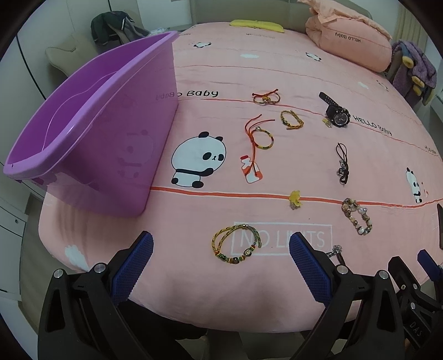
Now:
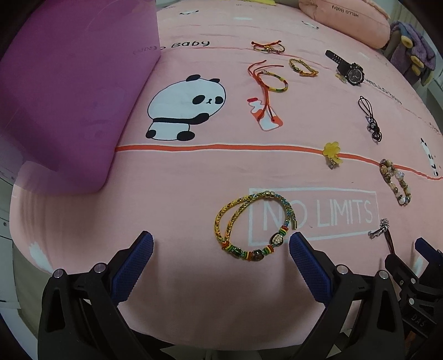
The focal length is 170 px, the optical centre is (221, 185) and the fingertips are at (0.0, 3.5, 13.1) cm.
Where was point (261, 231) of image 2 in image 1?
[238, 247]
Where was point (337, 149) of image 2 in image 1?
[298, 196]
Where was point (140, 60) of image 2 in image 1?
[163, 109]
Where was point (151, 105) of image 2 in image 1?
[173, 157]
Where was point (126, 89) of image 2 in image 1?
[154, 139]
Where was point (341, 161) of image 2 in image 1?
[301, 204]
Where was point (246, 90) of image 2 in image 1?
[241, 148]
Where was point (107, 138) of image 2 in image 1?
[143, 179]
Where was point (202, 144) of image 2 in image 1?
[207, 191]
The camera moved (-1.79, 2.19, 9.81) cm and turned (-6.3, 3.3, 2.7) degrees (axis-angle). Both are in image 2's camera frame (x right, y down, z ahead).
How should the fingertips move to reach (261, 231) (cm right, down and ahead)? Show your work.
Same point in image 1: (238, 247)
Lens distortion: small
Without the rotation = (238, 247) rotated by (6.3, -3.3, -2.7) degrees = (230, 226)
Disparity in x = 230 − 261 = -31 px
Pixels from centre = 230 − 221 = 9 px
Depth = (focal length × move right − pixels from centre × move ahead) / disparity = (170 × (-1.79) − 9 × 9.81) / (-31) = (-304.3 − 88.29) / (-31) = -392.59 / (-31) = 12.7 cm
Right of the camera ≈ 3.1 cm
Down from the camera ≈ 3.6 cm
Offset = (right, down, depth) − fingertips = (3.1, 3.6, 12.7) − (0.0, 3.5, 13.1) = (3.1, 0.1, -0.4) cm
Between the fingers? maybe
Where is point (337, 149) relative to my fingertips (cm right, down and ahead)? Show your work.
Same point in image 1: (298, 196)
Lens distortion: too large to triangulate
Estimated depth ≈ 13.9 cm
Right of the camera ≈ 11.6 cm
Down from the camera ≈ -3.6 cm
Offset = (right, down, depth) − fingertips = (11.6, -3.6, 13.9) − (0.0, 3.5, 13.1) = (11.6, -7.1, 0.8) cm
Between the fingers? no
